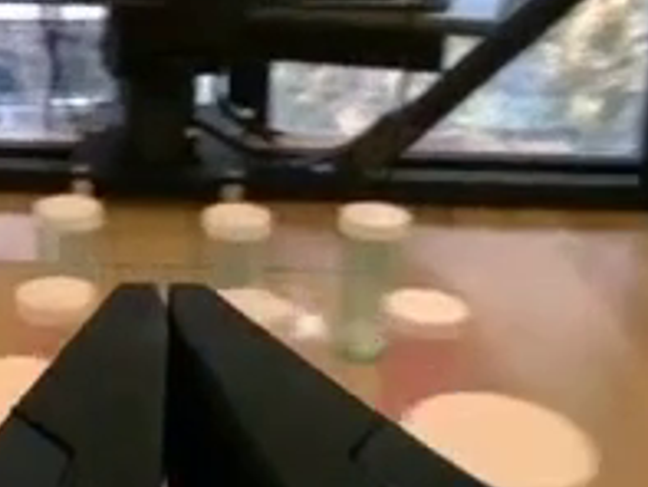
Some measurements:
**Question:** Is it point 222,222 or point 60,162 that's closer to the camera?
**Answer:** point 222,222

**Question:** Next, the distance between point 366,468 and point 222,222.
**Answer:** 362 millimetres

**Question:** Is it more than 50 millimetres from the camera to point 103,442?
**Answer:** yes

**Question:** Is the camera closer to point 304,218 than to point 241,235?
**Answer:** no

**Question:** Point 366,468 and point 600,287: which is further from the camera?
**Answer:** point 600,287

